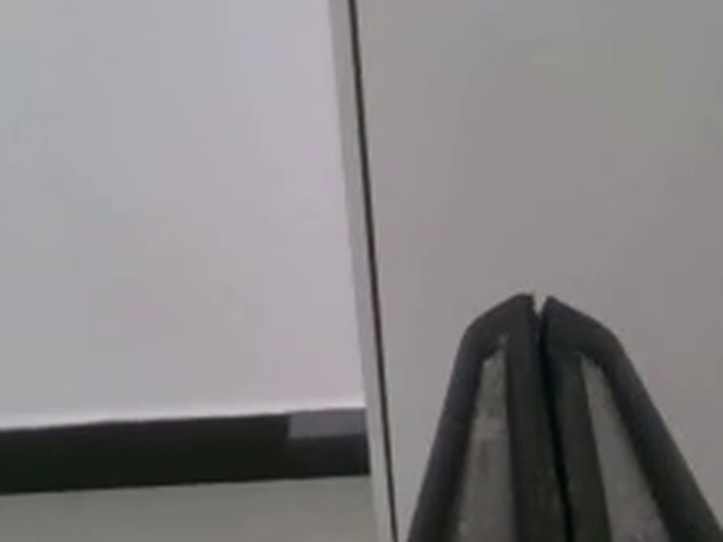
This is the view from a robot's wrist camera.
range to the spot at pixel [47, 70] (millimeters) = 684
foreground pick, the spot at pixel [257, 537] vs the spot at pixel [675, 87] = spot at pixel [675, 87]
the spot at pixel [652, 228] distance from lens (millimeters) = 482
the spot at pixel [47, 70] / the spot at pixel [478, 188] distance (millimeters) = 332
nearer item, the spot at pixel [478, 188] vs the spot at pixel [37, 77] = spot at pixel [478, 188]
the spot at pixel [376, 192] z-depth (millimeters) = 471
